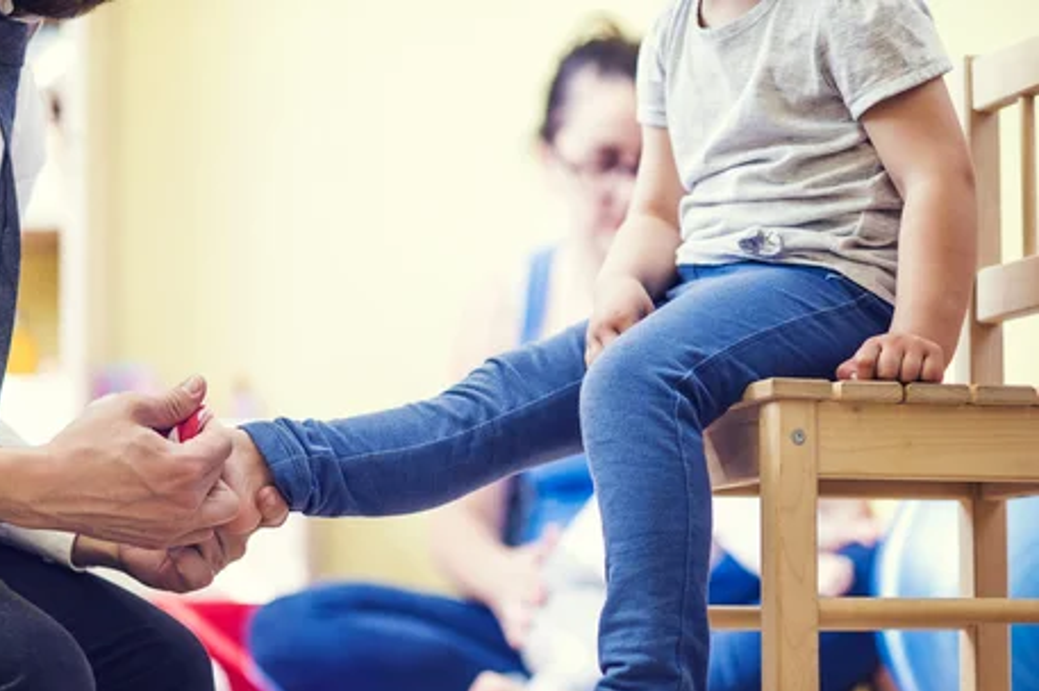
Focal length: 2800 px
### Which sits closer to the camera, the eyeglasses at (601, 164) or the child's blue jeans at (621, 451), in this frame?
The child's blue jeans

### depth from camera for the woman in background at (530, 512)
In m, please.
~4.017 m

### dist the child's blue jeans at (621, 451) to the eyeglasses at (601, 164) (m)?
~1.944 m

